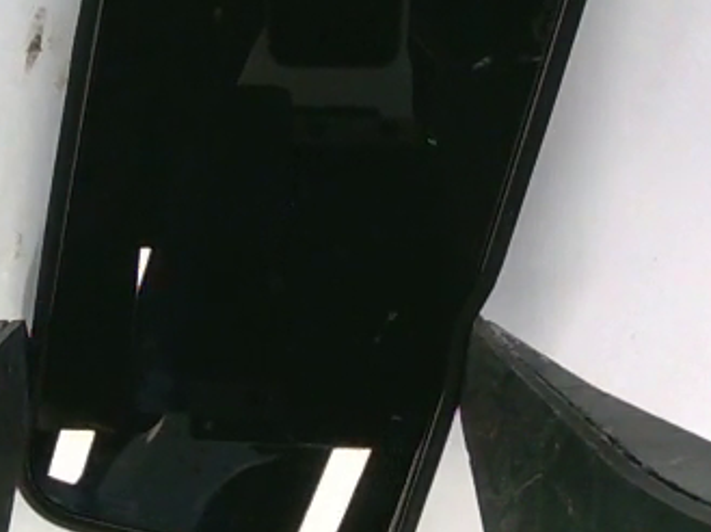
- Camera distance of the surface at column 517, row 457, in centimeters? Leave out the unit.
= 11.9
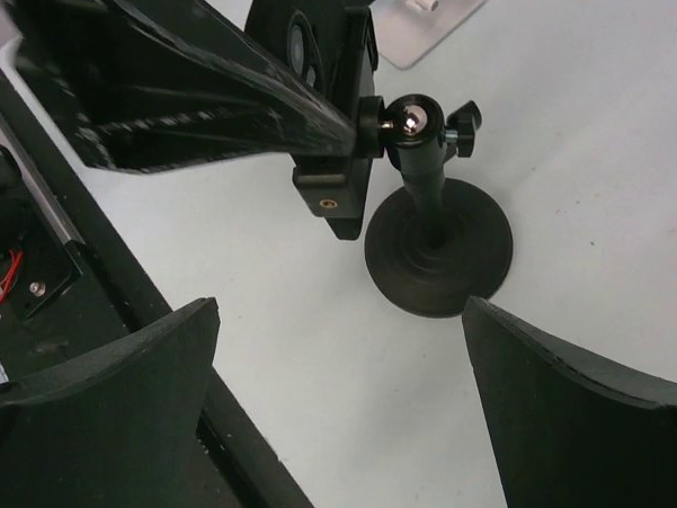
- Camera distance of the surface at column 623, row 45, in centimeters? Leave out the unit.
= 36.0
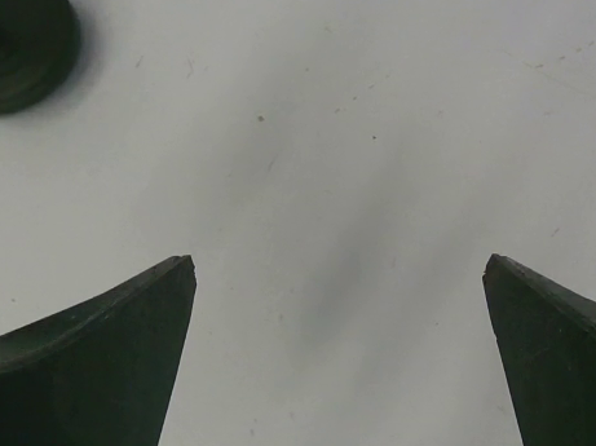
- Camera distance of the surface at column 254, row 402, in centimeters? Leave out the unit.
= 34.7
